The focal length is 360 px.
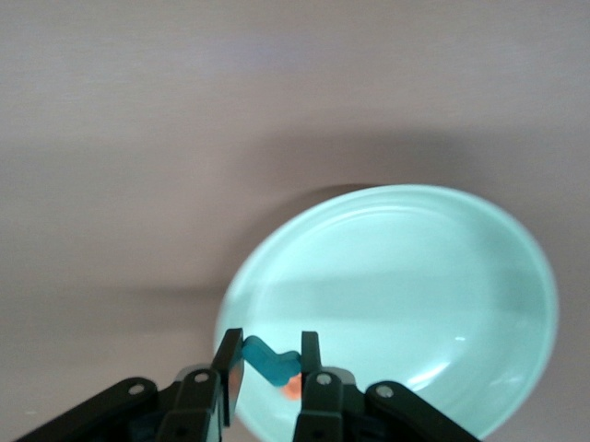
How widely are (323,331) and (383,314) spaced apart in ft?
0.131

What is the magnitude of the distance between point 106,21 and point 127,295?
152 mm

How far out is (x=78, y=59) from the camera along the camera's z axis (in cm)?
17.9

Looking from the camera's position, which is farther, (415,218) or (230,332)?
(415,218)

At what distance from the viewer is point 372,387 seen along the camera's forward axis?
4.43 inches

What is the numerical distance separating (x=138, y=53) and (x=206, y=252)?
0.369ft

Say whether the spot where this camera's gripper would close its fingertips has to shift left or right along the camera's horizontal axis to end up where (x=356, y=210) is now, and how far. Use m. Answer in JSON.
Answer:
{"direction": "right", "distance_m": 0.043}

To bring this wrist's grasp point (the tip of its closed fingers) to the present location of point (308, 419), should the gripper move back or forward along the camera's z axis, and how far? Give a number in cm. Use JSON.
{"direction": "back", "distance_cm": 7.3}

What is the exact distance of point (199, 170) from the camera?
0.199 m

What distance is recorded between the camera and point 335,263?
0.213 meters

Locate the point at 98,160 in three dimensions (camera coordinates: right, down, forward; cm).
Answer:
(-11.0, -3.4, 19.5)

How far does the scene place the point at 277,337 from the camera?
224mm

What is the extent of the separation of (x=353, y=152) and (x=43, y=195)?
17.6 centimetres

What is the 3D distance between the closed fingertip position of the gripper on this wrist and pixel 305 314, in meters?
0.061

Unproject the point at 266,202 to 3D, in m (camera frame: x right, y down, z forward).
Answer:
(-0.018, -0.012, 0.206)

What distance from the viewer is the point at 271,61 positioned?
0.184 meters

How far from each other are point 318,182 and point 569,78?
14.8cm

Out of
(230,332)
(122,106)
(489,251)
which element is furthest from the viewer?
(489,251)

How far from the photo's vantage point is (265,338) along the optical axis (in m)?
0.222

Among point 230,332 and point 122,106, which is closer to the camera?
point 230,332

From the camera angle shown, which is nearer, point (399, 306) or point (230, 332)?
point (230, 332)

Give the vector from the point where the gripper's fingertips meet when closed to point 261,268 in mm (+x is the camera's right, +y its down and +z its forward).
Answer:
(-9, -34, 34)

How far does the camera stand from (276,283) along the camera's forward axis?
0.210m

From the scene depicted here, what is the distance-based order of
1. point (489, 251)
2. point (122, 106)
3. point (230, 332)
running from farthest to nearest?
point (489, 251) > point (122, 106) > point (230, 332)

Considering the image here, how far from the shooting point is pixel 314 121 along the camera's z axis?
0.194 meters

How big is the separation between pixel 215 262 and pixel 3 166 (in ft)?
0.415

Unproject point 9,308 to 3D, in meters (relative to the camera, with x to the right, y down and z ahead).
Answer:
(-0.178, 0.054, 0.219)
